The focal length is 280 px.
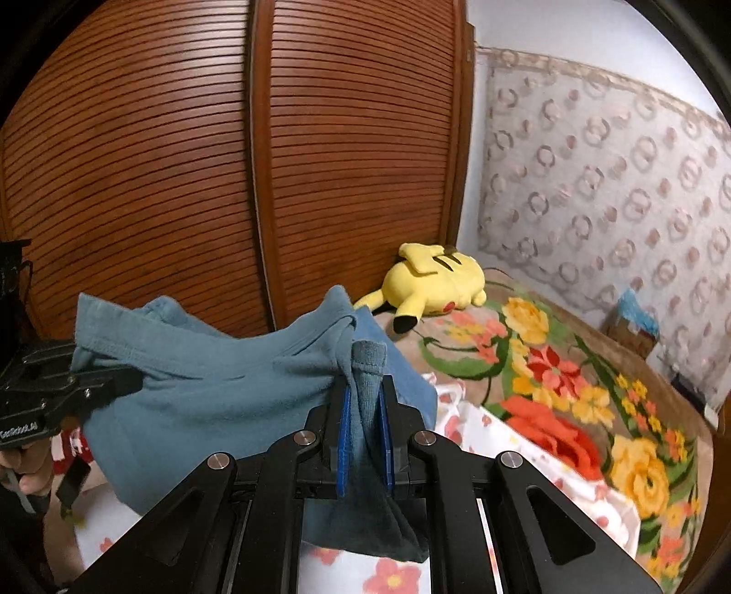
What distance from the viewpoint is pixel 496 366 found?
713 millimetres

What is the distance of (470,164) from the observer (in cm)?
169.1

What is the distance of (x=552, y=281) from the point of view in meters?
1.52

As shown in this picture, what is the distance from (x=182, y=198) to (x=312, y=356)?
571mm

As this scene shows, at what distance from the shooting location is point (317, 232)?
2.426 feet

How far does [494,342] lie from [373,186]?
1.897 ft

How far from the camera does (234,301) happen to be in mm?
707

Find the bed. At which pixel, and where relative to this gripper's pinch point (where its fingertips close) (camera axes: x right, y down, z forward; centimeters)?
(594,411), offset (65.0, 23.7, 44.1)

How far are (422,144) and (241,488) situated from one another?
96.7cm

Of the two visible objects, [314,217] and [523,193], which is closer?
[314,217]

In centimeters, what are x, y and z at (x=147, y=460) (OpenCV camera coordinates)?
(-10.8, 7.4, 10.1)

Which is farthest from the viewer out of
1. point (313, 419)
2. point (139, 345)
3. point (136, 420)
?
point (139, 345)

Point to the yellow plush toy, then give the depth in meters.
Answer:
(434, 279), 0.833 meters

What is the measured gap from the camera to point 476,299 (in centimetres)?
94.7

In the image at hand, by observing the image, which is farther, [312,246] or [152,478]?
[312,246]

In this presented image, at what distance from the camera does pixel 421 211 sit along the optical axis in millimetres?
943

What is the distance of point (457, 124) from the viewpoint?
0.82m

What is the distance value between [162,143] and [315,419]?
0.63 metres

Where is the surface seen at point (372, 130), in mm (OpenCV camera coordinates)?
(29, -497, 669)
